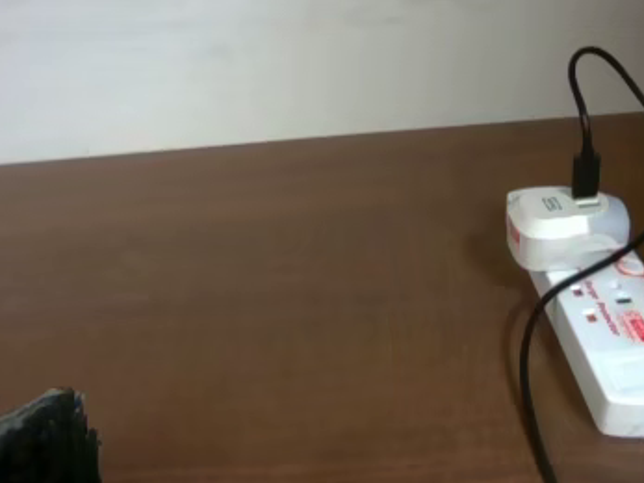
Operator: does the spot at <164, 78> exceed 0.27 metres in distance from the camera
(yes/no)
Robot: yes
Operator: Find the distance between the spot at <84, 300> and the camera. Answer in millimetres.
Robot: about 428 millimetres
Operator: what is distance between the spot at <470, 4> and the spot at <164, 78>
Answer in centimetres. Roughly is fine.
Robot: about 30 centimetres
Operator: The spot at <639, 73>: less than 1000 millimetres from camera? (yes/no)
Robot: yes
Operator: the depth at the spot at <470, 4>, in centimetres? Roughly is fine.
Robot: about 55 centimetres
